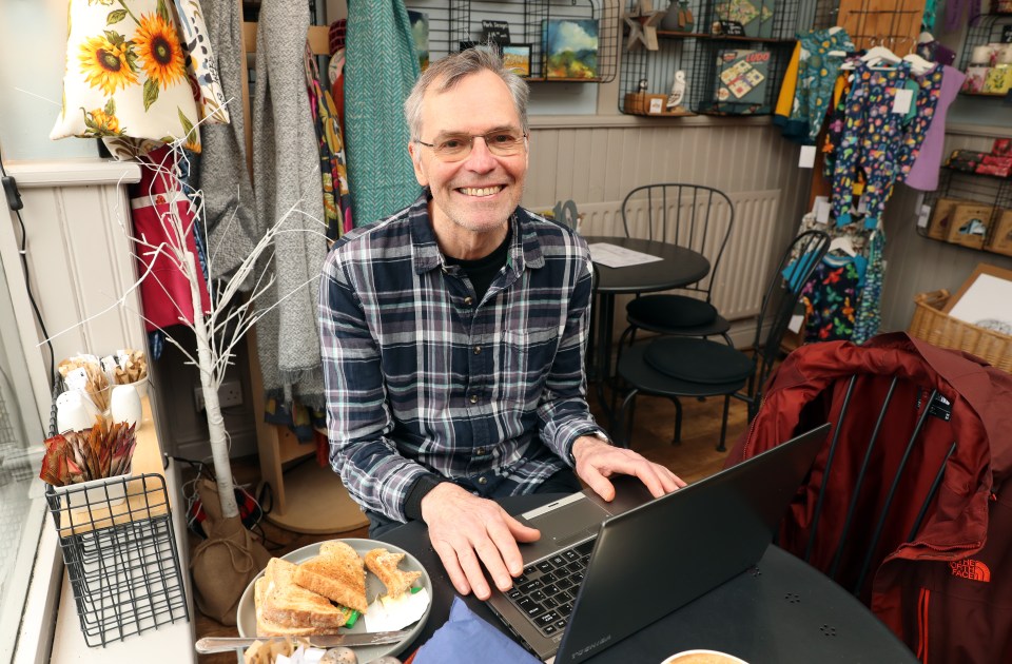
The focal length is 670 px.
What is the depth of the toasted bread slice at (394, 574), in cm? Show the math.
Edge pixels: (374, 548), (407, 591)
Real size ≈ 6.8 cm
Size in the image = sqrt((407 - 374)^2 + (591 - 548)^2) = 54 px
Depth = focal length * real size / size in the image = 670 * 6.8 / 54 = 84.4 cm
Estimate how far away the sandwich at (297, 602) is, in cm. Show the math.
Edge pixels: (256, 615), (345, 615)
Real size ≈ 9.9 cm
Size in the image = 345 - 256 = 89 px
Depth = focal length * real size / size in the image = 670 * 9.9 / 89 = 74.5 cm
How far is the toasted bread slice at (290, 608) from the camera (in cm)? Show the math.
Edge pixels: (256, 606), (335, 606)
Real size ≈ 8.7 cm
Size in the image = 335 - 256 = 79 px
Depth = focal length * real size / size in the image = 670 * 8.7 / 79 = 73.8 cm
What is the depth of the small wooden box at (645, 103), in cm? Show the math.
Edge pixels: (623, 103), (666, 105)
Real size ≈ 20.1 cm
Size in the image = sqrt((666 - 623)^2 + (105 - 103)^2) = 43 px
Depth = focal length * real size / size in the image = 670 * 20.1 / 43 = 313.2 cm
